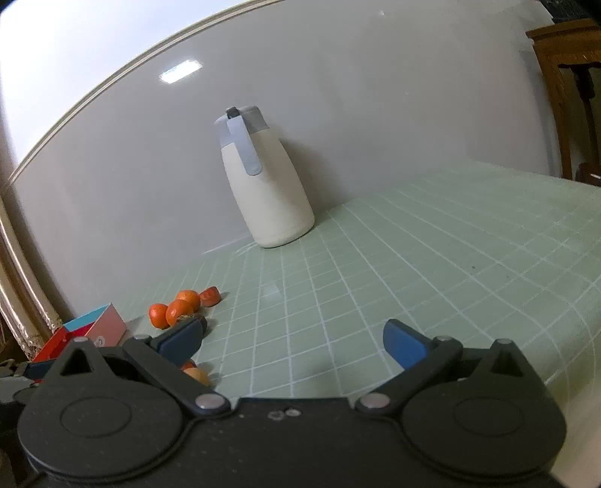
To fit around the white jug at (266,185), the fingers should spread 11.9 centimeters.
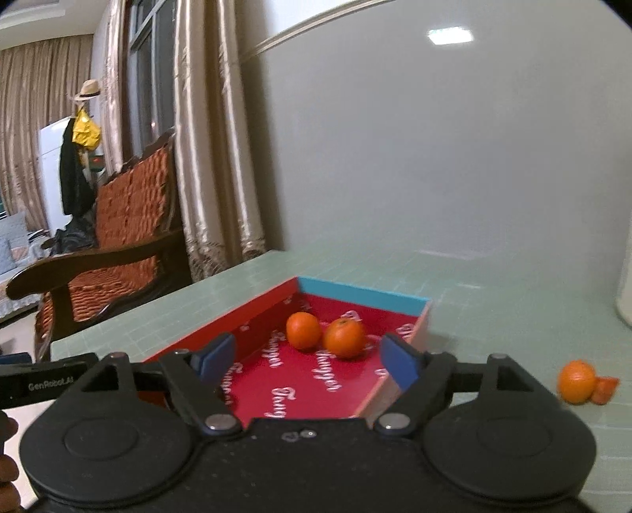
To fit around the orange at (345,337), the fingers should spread 4.0 centimeters.
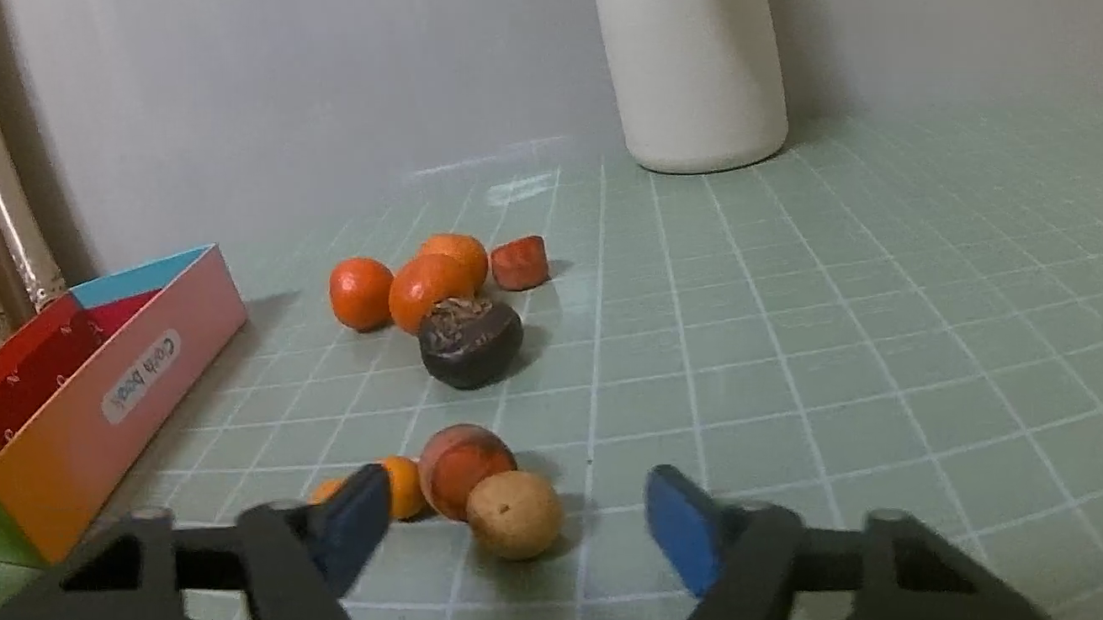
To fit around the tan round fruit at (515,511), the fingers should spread 2.6 centimeters.
